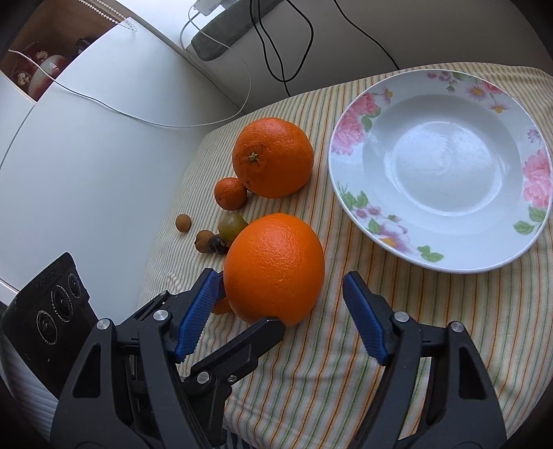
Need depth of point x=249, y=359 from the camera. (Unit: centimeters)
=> Roughly 8.4 cm
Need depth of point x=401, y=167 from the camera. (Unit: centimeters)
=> Roughly 14.1 cm
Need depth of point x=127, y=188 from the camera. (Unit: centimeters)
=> Roughly 32.9 cm
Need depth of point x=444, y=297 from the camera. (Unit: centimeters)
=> Roughly 9.1 cm
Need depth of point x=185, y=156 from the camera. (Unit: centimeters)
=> Roughly 42.6 cm
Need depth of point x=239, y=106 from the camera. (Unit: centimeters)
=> Roughly 52.5 cm
